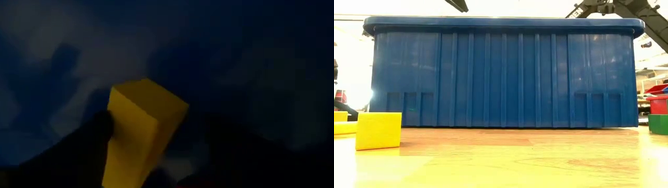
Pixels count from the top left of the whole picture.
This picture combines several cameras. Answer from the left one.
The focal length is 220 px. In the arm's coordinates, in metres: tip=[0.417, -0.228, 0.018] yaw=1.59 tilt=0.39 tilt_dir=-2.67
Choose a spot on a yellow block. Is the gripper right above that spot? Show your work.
Yellow block: at (142, 135)
Going straight down, the gripper lands at: (158, 119)
Error right in the image ~ -0.005 m
Error up in the image ~ -0.004 m
Image right, in the arm's axes = (cos(yaw), sin(yaw)) = (cos(1.59), sin(1.59)) = (-0.019, 1.000)
Image up, in the arm's axes = (-sin(yaw), cos(yaw)) = (-1.000, -0.019)
Move = error right * image right + error up * image up = -0.005 * (-0.019, 1.000) + (-0.004) * (-1.000, -0.019) = (0.004, -0.005) m
New position = tip + move = (0.417, -0.228) + (0.004, -0.005) = (0.421, -0.233) m
Distance to move = sqrt(0.004**2 + (-0.005)**2) = 0.006 m
Lined up (within 0.02 m)? 0.006 < 0.02, so yes
